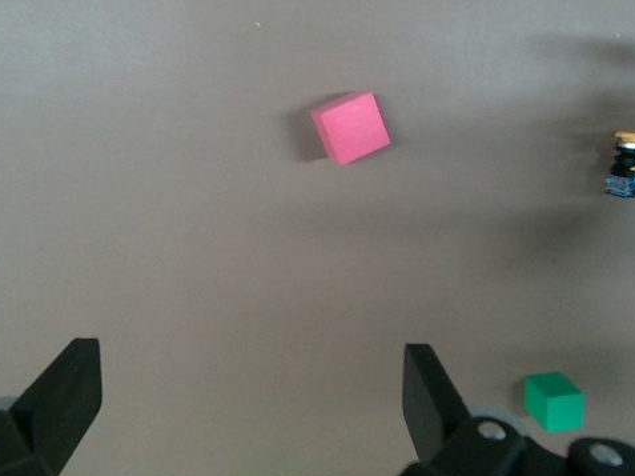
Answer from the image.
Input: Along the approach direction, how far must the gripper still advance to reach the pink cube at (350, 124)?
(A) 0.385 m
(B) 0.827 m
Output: (A)
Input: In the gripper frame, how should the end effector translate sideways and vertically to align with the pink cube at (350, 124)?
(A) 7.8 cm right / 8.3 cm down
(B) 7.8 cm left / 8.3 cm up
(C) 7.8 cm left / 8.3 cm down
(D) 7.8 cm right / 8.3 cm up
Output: (D)
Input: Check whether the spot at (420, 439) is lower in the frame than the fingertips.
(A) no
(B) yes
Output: (B)
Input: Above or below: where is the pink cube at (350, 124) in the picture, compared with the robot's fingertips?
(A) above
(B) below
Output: (A)
